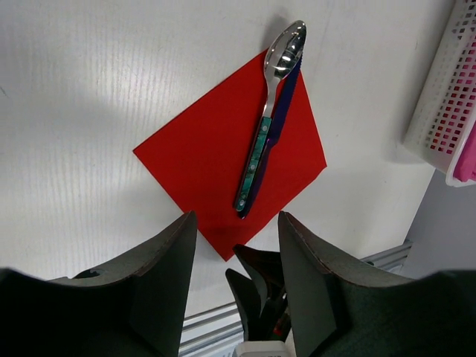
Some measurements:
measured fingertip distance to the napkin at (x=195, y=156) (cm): 15.9
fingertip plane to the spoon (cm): 19.9
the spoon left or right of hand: right
